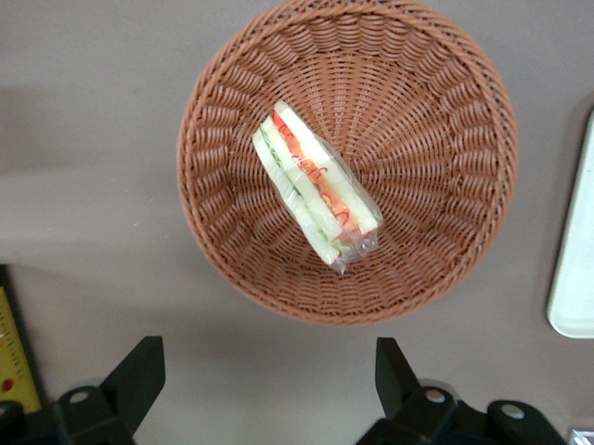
the basket at column 232, row 232 vert. offset from the tool axis, wrist cam: up 0.5 inches
the basket at column 232, row 232 forward offset from the jaw tips along the tool axis: 8.1 inches
the basket at column 232, row 232 sideways distance from gripper: left 2.1 inches
